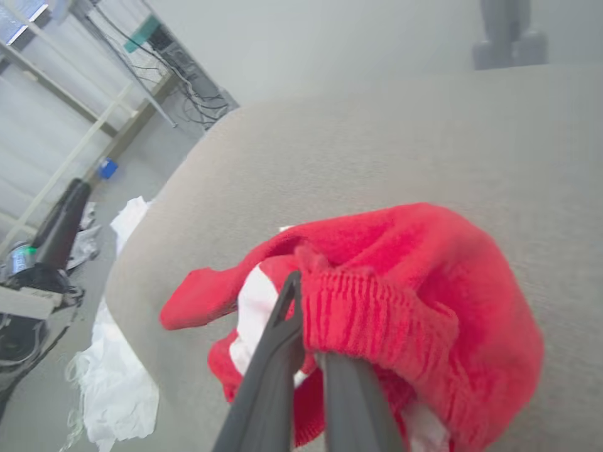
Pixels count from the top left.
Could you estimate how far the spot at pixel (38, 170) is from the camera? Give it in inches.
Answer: 82.2in
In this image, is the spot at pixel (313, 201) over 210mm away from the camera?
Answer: yes
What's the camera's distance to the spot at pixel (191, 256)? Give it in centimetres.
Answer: 44.3cm
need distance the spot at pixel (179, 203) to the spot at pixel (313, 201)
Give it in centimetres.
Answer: 30.9cm
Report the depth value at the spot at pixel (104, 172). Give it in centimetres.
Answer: 224.3cm
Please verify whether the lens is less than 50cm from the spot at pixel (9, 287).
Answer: yes
